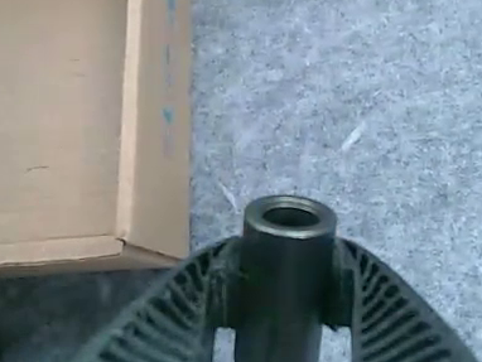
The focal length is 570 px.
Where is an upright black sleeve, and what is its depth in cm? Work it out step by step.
Pixel: (283, 284)
Edges: (235, 282), (334, 300)
Apparent size = √((334 − 235)² + (300 − 282)²) = 101 px
Real size ≈ 2.1 cm
Distance from the camera = focal length × real size / apparent size = 570 × 2.1 / 101 = 11.9 cm
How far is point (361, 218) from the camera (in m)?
0.207
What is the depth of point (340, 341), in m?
0.196
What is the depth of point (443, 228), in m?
0.203
